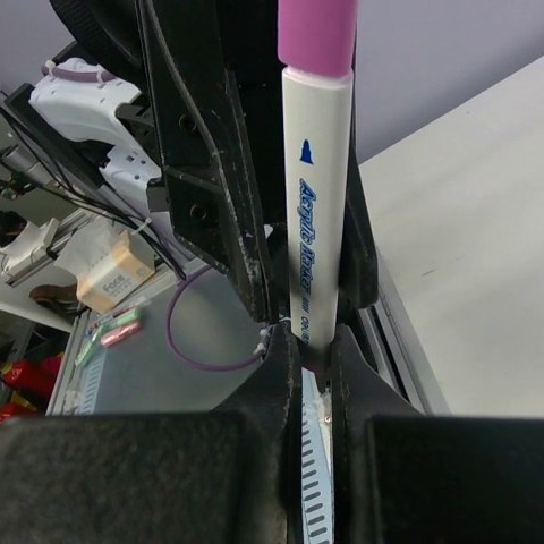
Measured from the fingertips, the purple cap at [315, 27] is 10cm away.
